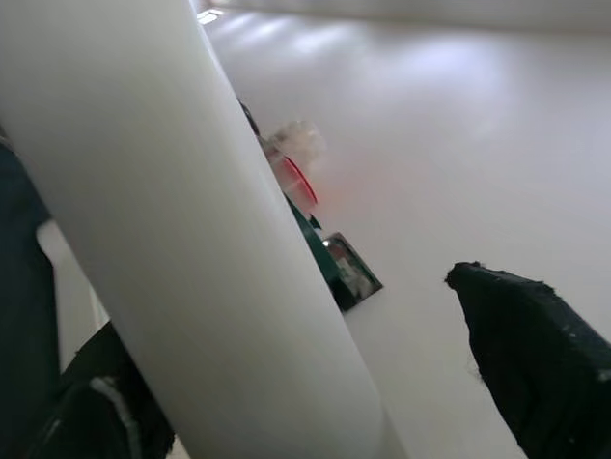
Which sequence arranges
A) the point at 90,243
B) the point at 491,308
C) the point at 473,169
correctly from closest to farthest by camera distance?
the point at 90,243 < the point at 491,308 < the point at 473,169

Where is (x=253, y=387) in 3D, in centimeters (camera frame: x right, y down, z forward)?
(-0.8, 2.5, 6.2)

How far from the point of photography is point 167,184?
5.7 cm

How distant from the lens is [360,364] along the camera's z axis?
0.071 meters

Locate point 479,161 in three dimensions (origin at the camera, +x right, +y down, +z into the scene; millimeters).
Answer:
(354, -137, 795)

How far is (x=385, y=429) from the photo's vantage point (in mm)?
72

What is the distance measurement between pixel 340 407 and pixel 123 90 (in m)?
0.060

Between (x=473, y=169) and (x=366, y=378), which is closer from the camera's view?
(x=366, y=378)

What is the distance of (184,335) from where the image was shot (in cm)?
6.1

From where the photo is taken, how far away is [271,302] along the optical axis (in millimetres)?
62

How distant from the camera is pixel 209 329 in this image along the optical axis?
0.061 meters

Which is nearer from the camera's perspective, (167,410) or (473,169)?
(167,410)

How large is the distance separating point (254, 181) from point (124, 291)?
26 mm

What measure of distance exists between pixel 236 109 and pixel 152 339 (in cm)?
3.9

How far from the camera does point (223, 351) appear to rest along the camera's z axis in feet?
0.200

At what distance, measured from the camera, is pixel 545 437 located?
6.6cm

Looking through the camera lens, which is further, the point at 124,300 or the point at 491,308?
the point at 491,308

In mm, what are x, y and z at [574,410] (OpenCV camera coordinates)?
(42, 28, 60)

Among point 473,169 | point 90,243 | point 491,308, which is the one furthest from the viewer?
point 473,169

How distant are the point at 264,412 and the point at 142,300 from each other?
0.086ft

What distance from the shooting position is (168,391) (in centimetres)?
6.4

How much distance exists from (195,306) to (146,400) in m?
0.020

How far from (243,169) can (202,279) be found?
0.018 metres
